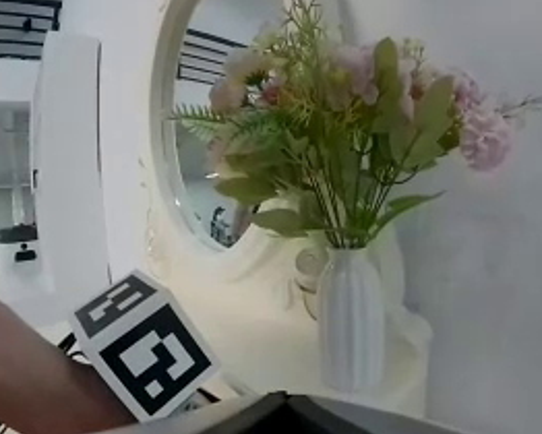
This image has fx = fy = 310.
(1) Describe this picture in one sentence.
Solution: A ribbed white vase of pink flowers and green leaves stands on a cream-coloured vanity in front of a mirror, with a person's arm and a cube with black-and-white markers at the lower left.
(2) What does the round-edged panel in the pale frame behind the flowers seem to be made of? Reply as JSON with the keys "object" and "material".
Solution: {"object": "mirror", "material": "glass"}
(3) Can you estimate how far the table at pixel (284,354) is from pixel (363,129)? A rough figure will do.
Solution: 0.25 meters
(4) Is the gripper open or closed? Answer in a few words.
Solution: Can't tell from this view.
